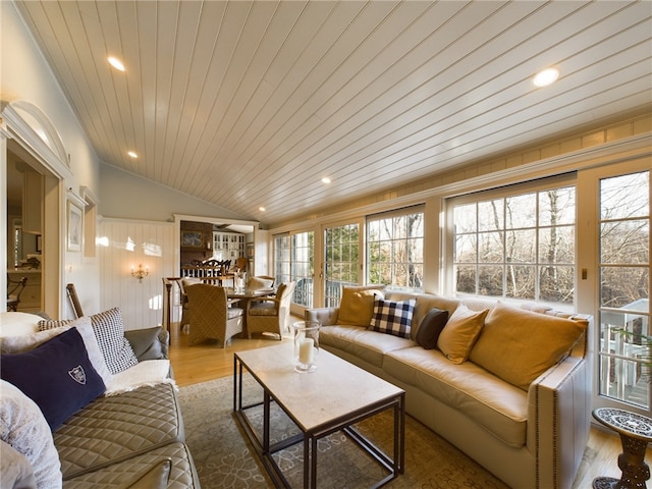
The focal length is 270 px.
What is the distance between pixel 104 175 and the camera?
4891 mm

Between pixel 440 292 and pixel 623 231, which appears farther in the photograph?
pixel 440 292

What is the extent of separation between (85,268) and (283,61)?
12.7 feet

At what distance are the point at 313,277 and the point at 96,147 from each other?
13.2 ft

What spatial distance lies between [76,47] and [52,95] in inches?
27.9

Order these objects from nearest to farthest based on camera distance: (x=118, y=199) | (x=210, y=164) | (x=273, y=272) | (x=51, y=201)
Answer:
(x=51, y=201), (x=210, y=164), (x=118, y=199), (x=273, y=272)

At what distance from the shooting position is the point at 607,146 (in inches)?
71.3

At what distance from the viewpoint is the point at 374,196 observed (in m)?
3.73

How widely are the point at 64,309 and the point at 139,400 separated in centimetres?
196

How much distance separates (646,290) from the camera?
5.68 ft

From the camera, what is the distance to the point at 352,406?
4.32 ft

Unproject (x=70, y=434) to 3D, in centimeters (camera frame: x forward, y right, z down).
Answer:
(115, -109, 81)

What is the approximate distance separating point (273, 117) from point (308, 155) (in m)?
0.64

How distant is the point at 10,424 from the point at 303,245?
476 cm

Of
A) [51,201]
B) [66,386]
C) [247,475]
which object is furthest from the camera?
[51,201]

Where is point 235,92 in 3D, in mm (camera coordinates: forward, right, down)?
(2021, -682, -1153)

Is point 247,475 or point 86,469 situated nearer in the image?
point 86,469

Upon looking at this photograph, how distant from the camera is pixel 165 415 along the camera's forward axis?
1.31 metres

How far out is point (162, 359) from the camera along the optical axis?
203cm

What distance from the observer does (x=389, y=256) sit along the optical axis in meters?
3.63

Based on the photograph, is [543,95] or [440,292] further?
[440,292]

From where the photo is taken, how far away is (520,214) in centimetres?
239

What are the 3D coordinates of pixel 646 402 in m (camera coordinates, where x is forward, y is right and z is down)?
(1.74, 2.09, 1.03)
